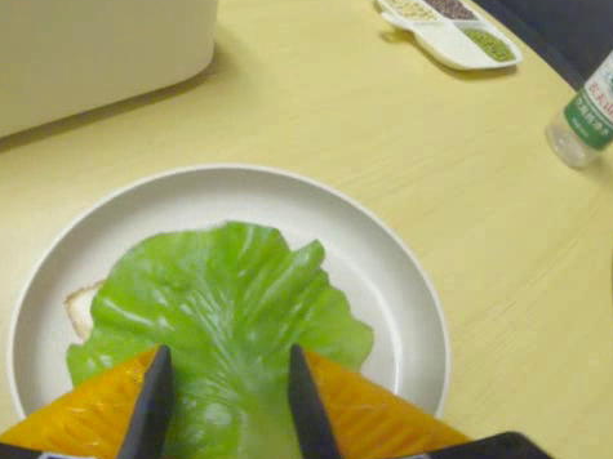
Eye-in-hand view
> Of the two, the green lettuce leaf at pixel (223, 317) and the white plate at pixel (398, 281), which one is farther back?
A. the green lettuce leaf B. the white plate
B.
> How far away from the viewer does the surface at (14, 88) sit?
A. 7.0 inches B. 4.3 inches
A.
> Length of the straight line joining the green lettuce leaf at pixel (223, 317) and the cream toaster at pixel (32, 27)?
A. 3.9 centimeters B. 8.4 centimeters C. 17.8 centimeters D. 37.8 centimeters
C.
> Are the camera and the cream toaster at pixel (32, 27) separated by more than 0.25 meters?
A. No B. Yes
A.
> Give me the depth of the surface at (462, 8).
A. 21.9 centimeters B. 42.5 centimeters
B.
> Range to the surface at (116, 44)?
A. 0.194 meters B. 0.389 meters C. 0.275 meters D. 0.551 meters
A.
